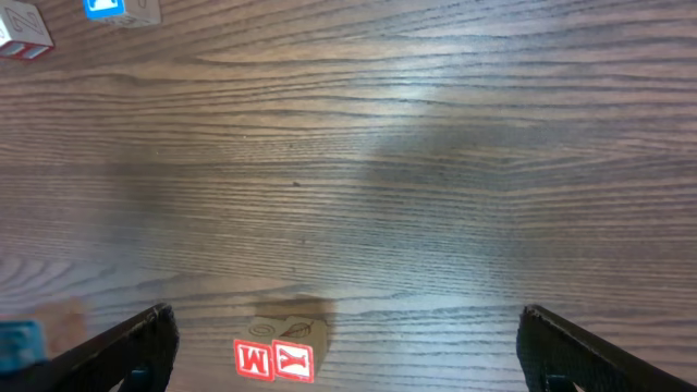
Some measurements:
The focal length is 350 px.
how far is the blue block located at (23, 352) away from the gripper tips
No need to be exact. That's about 204 millimeters.
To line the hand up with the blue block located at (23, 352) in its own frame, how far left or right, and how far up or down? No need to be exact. It's 174 millimeters left and 85 millimeters down in the gripper's frame.
